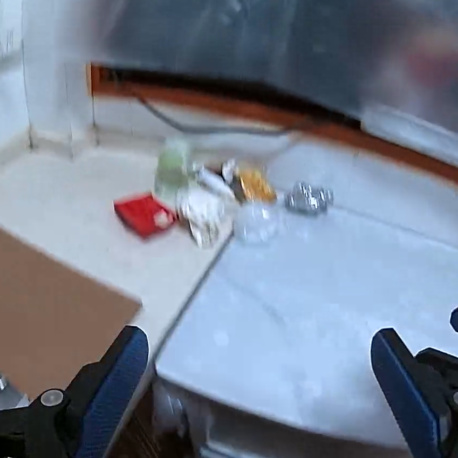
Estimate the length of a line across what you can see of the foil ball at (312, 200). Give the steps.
Physical span: about 8.8 cm
Edges: (285, 194), (331, 204)
Apparent span = sqrt((331 - 285)^2 + (204 - 194)^2) = 47 px
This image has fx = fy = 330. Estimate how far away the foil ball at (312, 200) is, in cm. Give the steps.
Distance = focal length * physical span / apparent span = 330 * 8.8 / 47 = 61.8 cm
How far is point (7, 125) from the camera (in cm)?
60.3
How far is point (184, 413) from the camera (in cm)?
43.5
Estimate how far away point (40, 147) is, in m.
0.68
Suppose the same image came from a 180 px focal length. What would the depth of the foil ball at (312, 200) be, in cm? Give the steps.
Distance = focal length * physical span / apparent span = 180 * 8.8 / 47 = 33.7 cm
